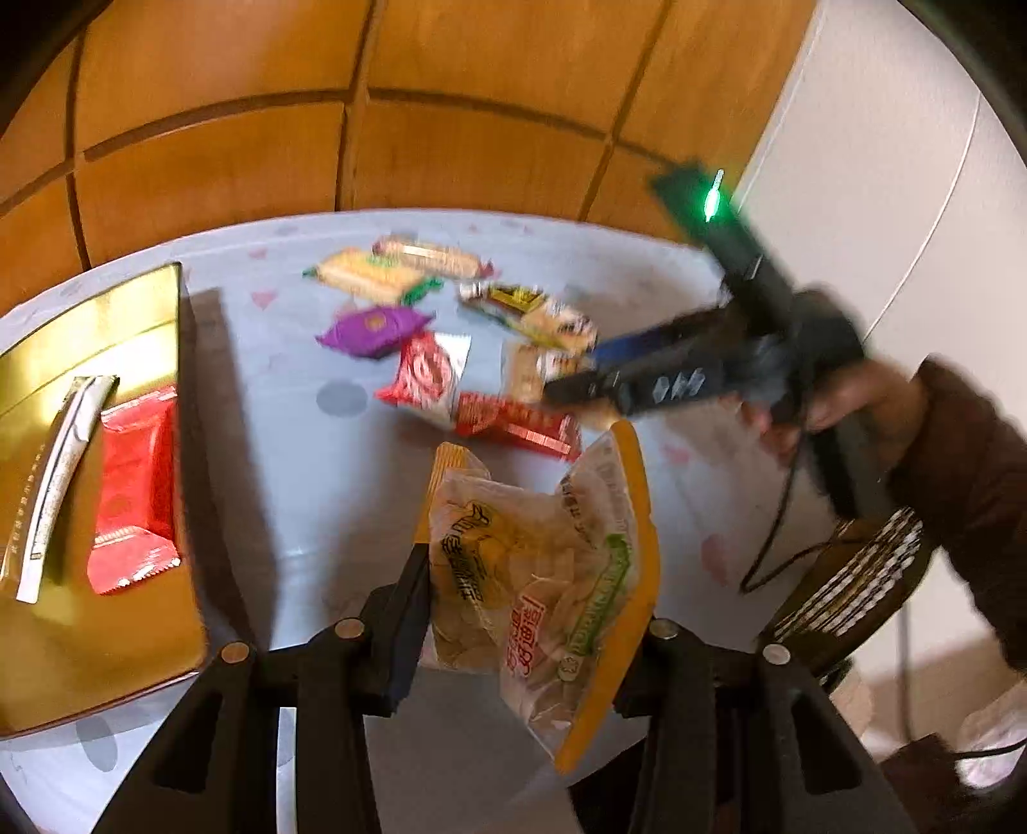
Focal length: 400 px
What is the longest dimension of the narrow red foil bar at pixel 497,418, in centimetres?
Roughly 7.6 centimetres at its longest.
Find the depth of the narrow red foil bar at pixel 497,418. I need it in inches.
Maybe 8.9 inches.
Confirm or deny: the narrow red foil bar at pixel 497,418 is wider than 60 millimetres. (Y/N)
N
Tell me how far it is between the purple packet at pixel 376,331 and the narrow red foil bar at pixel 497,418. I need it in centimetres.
roughly 9.5 centimetres
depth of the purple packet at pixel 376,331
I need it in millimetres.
About 232 millimetres.
